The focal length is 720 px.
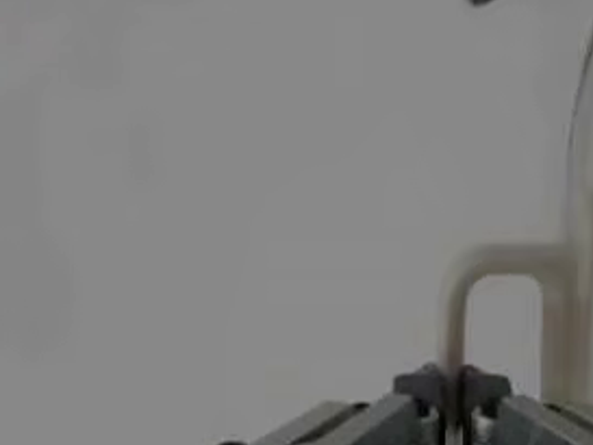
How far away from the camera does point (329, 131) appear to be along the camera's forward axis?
1.768 ft

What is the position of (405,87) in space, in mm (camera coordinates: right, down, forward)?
(82, -100, 528)

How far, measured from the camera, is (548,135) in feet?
1.673

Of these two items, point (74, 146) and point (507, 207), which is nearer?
point (507, 207)

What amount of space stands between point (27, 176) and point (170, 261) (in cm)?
13.0

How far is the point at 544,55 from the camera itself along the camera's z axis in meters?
0.510

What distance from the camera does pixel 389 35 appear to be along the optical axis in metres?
0.530

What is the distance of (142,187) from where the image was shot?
56.6cm

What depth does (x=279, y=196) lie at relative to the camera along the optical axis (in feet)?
1.792

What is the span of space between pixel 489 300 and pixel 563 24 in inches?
8.36

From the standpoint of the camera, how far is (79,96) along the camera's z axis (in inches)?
22.71

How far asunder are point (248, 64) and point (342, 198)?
0.404ft

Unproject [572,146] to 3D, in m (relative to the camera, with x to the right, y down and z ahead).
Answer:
(0.204, -0.056, 0.507)

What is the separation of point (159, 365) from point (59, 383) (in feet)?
0.258

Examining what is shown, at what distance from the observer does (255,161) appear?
549 millimetres

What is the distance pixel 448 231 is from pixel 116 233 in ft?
0.826

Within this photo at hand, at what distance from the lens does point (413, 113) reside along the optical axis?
1.729ft

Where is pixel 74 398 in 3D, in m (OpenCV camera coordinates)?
(-0.165, 0.134, 0.575)
